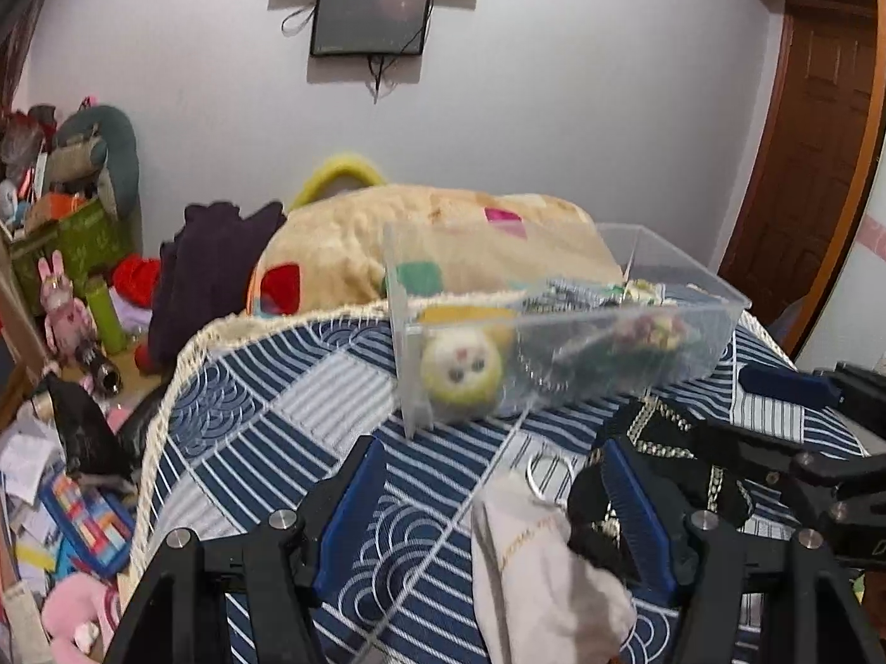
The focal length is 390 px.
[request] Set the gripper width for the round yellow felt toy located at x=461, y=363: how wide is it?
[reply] 45 mm
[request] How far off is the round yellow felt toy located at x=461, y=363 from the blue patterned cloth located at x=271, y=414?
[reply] 135 mm
